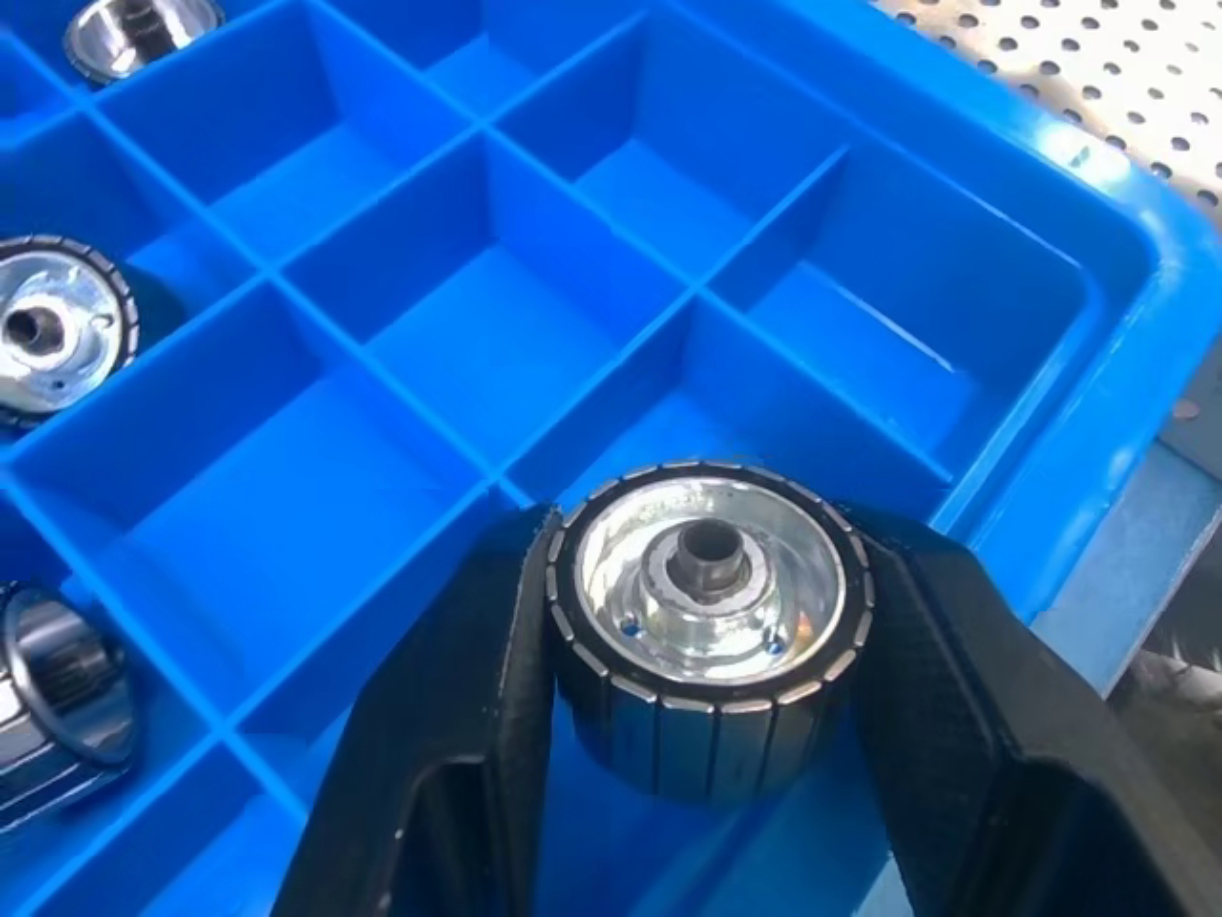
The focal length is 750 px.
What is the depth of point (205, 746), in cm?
10.0
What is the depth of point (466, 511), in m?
0.114
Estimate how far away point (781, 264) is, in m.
0.163
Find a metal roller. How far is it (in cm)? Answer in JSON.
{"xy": [711, 593], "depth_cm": 8.3}
